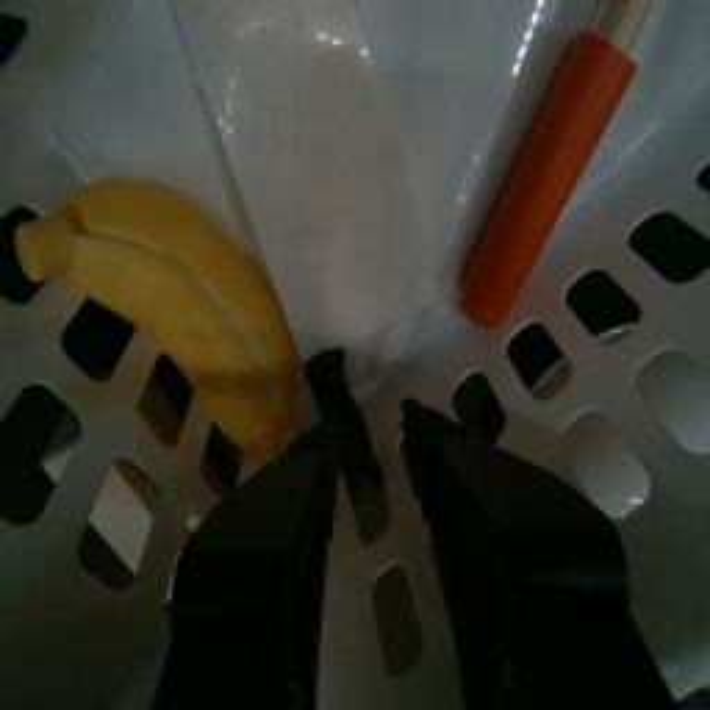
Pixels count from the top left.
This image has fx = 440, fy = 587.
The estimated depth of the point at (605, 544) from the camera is 7 cm.
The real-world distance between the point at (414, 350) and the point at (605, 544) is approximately 10 cm.
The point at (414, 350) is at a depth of 17 cm.
